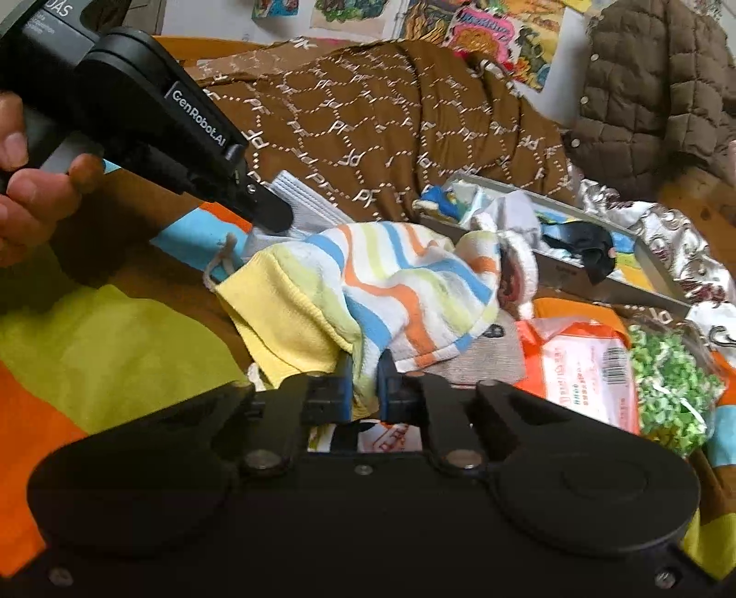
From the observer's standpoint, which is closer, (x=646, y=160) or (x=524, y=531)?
(x=524, y=531)

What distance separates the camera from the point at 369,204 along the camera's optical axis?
0.40m

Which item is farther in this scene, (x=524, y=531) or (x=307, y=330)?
(x=307, y=330)

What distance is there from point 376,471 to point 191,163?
0.14m

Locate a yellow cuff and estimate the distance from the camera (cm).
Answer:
(285, 318), 13.9 cm

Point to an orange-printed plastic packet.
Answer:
(579,368)

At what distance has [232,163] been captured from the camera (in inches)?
5.37

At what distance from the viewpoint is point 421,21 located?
34.42 inches

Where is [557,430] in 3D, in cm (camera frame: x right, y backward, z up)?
(3.9, -6.2, -3.0)

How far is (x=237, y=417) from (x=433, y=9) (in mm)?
1268

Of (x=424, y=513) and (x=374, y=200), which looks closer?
(x=424, y=513)

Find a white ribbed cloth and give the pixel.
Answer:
(303, 195)

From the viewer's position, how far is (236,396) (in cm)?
8.1

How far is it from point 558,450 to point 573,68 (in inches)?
52.64

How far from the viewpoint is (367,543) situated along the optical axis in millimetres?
39

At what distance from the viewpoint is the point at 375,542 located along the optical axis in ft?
0.13

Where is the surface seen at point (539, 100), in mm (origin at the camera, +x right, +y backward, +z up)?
(577, -956, 665)

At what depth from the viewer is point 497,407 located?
76 millimetres

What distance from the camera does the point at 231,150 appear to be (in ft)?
0.44

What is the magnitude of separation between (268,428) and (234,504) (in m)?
0.02
